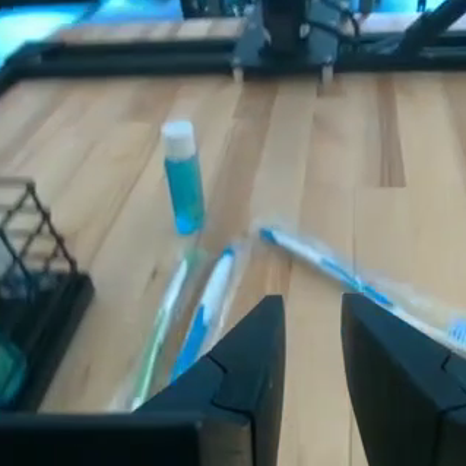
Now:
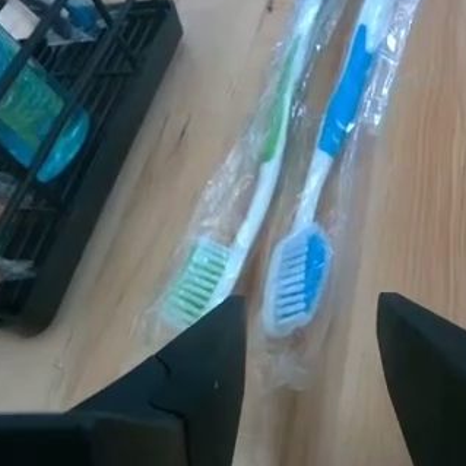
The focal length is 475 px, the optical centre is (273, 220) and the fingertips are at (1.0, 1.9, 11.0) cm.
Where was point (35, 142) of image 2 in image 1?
out of view
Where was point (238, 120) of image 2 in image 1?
[123, 362]
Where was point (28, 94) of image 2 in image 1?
out of view
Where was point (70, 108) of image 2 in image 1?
[17, 364]
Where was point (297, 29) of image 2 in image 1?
[165, 303]
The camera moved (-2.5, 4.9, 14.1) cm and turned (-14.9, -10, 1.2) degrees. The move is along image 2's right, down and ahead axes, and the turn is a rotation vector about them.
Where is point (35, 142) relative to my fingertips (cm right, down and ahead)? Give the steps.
Match in image 1: out of view, so can't triangulate
Depth by eye ≈ 15.8 cm
Right of the camera = (x − centre x) × depth / focal length = (35 − 273) × 15.8 / 475 = -7.9 cm
Down from the camera = (y − centre y) × depth / focal length = (142 − 220) × 15.8 / 475 = -2.6 cm
From the fingertips = (right, down, depth) − fingertips = (-7.9, -2.6, 15.8) − (1.0, 1.9, 11.0) = (-8.9, -4.5, 4.8) cm
Is that point where the fingertips would close? no
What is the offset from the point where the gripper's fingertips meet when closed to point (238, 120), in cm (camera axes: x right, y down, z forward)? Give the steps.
Match in image 1: (123, 362)
Lens distortion: small
With the camera's turn undone = (123, 362) rotated by (14.9, 10, -1.2) degrees = (216, 233)
Shift in y = 233 − 120 = 113 px
Pixels from centre = 233 − 220 = 13 px
Depth = (focal length × move down − pixels from centre × move ahead) / shift = (475 × 4.9 − 13 × 14.1) / 113 = (2327.5 − 183.3) / 113 = 2144.2 / 113 = 19.0 cm
Right of the camera = (x − centre x) × depth / focal length = (238 − 273) × 19.0 / 475 = -1.4 cm
Down from the camera = (y − centre y) × depth / focal length = (120 − 220) × 19.0 / 475 = -4.0 cm
From the fingertips = (right, down, depth) − fingertips = (-1.4, -4.0, 19.0) − (1.0, 1.9, 11.0) = (-2.4, -5.9, 8.0) cm
Is that point where the fingertips would close? no
